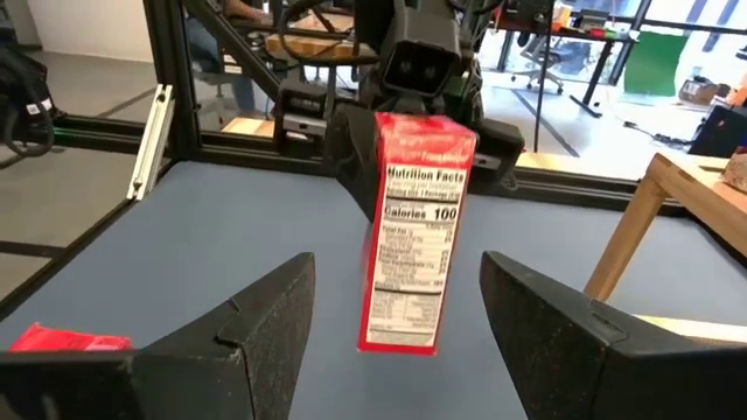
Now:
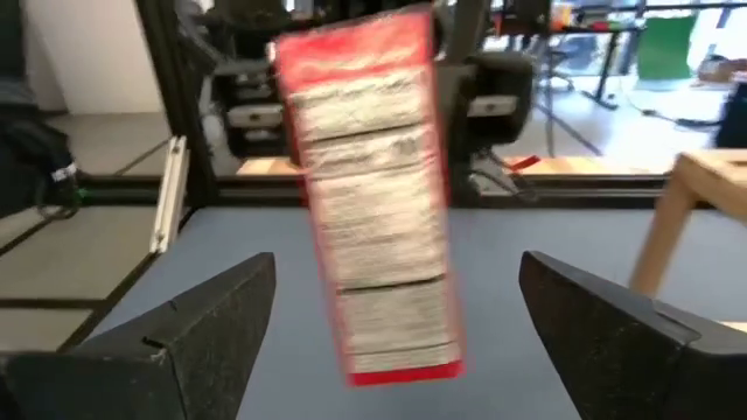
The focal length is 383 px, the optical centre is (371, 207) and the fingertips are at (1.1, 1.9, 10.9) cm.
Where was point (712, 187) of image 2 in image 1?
[681, 187]
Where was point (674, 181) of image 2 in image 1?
[647, 180]
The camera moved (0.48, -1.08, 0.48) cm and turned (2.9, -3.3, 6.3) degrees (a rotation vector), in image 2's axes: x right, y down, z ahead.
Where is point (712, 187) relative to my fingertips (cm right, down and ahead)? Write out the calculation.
Same point in image 1: (681, 187)
Lens distortion: small
With the camera's turn undone = (681, 187) rotated by (-2.9, 3.3, -6.3) degrees = (715, 169)
Shift in y = 169 - 187 = -18 px
Pixels from centre = 169 - 207 = -38 px
Depth = (focal length * move down - pixels from centre * move ahead) / shift = (383 * (-1.08) - (-38) * 0.48) / (-18) = (-413.64 - (-18.24)) / (-18) = -395.4 / (-18) = 22.0 cm
Right of the camera ~ 19.9 cm
Down from the camera ~ -1.2 cm
From the fingertips = (right, down, depth) - fingertips = (19.9, -1.2, 22.0) - (1.1, 1.9, 10.9) = (18.8, -3.1, 11.1) cm
If I closed now, would that point be between the fingertips? no
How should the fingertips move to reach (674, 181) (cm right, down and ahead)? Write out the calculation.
Same point in image 1: (647, 180)
Lens distortion: small
With the camera's turn undone = (647, 180) rotated by (-2.9, 3.3, -6.3) degrees = (677, 166)
Shift in y = 166 - 181 = -15 px
Pixels from centre = 166 - 207 = -41 px
Depth = (focal length * move down - pixels from centre * move ahead) / shift = (383 * (-1.08) - (-41) * 0.48) / (-15) = (-413.64 - (-19.68)) / (-15) = -393.96 / (-15) = 26.3 cm
Right of the camera ~ 21.1 cm
Down from the camera ~ -1.8 cm
From the fingertips = (right, down, depth) - fingertips = (21.1, -1.8, 26.3) - (1.1, 1.9, 10.9) = (20.0, -3.7, 15.4) cm
If I closed now, would that point be between the fingertips? no
